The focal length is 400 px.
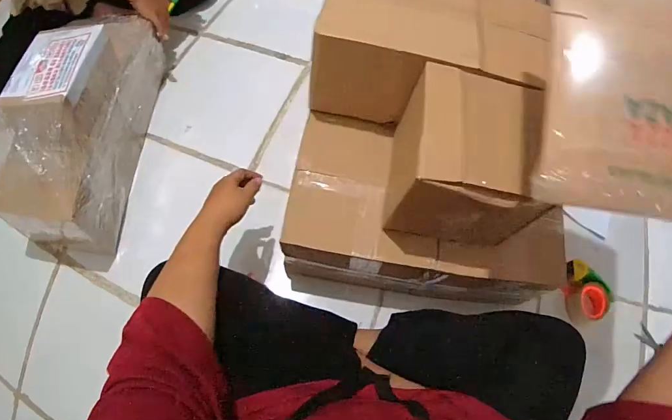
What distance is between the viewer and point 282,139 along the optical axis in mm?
799

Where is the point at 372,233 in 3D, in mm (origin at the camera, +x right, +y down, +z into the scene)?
(51, 33, 556)

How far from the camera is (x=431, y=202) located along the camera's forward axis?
497mm

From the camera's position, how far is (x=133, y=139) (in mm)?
702

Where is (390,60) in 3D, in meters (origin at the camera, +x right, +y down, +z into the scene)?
(0.069, -0.198, 0.504)

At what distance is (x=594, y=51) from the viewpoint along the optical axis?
0.32m

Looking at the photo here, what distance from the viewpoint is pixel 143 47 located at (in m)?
0.69

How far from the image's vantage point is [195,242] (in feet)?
1.47

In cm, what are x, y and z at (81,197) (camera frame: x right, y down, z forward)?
(-40.5, -1.5, 53.8)

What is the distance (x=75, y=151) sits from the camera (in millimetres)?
517

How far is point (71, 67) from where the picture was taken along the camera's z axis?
0.50m

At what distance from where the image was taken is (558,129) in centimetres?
33.0

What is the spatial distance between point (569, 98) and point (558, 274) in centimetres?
35.6
